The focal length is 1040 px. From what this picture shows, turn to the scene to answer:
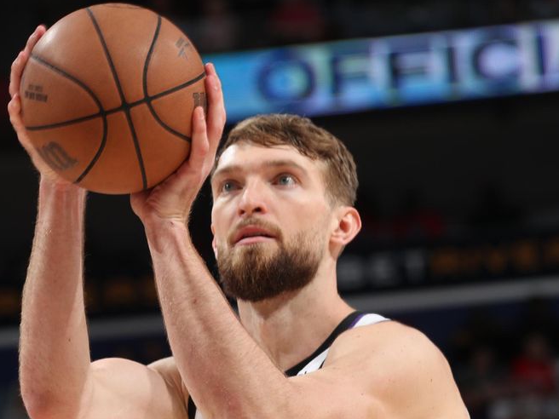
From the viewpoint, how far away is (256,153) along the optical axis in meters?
3.32

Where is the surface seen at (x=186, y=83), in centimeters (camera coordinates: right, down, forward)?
(-25, -33, 275)

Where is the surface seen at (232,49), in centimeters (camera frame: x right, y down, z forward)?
(-49, -164, 1075)

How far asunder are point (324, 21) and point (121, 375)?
793cm

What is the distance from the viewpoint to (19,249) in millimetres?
13528

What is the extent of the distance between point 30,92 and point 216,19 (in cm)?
831

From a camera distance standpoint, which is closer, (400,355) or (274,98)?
(400,355)

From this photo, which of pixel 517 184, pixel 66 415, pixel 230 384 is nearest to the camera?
pixel 230 384

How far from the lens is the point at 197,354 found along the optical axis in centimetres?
255

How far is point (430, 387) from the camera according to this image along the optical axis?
2972 millimetres

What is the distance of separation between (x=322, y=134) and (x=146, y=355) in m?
7.53

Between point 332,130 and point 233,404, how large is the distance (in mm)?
9429

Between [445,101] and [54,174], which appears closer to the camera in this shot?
[54,174]

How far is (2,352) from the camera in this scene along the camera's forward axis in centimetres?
1139

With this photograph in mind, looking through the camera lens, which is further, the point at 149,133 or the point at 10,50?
the point at 10,50

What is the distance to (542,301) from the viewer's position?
1013 cm

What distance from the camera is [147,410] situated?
11.0ft

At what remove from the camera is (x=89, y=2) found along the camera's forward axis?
10.9 m

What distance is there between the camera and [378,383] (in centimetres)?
280

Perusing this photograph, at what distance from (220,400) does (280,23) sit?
864 cm

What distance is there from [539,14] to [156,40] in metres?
8.74

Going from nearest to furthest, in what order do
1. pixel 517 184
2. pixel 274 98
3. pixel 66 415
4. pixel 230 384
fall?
pixel 230 384 < pixel 66 415 < pixel 274 98 < pixel 517 184

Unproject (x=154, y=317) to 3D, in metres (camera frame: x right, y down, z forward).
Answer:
(-1.29, 1.11, 10.79)
